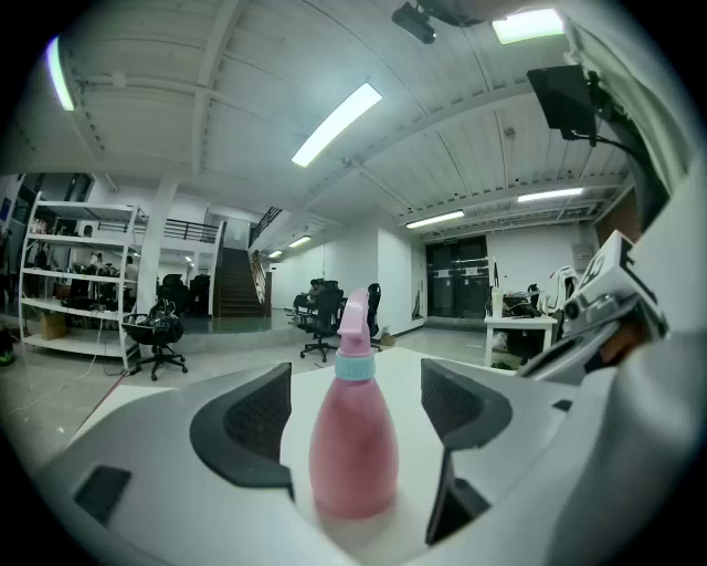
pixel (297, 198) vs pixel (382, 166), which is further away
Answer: Pixel (297, 198) lies farther out.
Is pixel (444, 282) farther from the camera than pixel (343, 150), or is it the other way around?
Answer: The more distant is pixel (444, 282).
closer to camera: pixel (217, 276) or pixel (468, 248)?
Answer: Closer: pixel (217, 276)
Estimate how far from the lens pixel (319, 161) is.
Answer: It's roughly 2.15 m from the lens.
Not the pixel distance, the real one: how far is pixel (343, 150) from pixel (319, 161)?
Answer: 0.40 m
